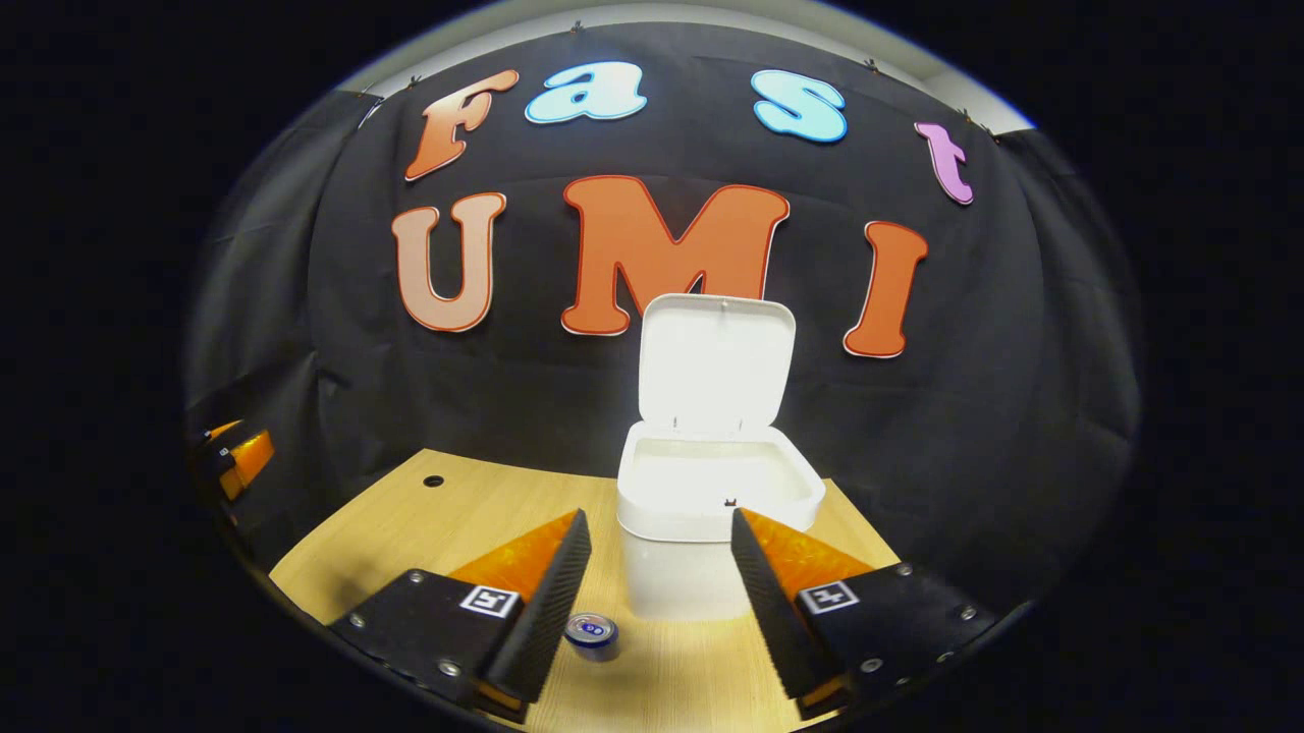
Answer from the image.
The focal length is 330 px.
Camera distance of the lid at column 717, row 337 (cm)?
39.4
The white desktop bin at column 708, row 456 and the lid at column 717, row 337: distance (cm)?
18.3
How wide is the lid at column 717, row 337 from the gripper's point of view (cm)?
19.5
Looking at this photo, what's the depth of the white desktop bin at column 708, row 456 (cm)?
43.0
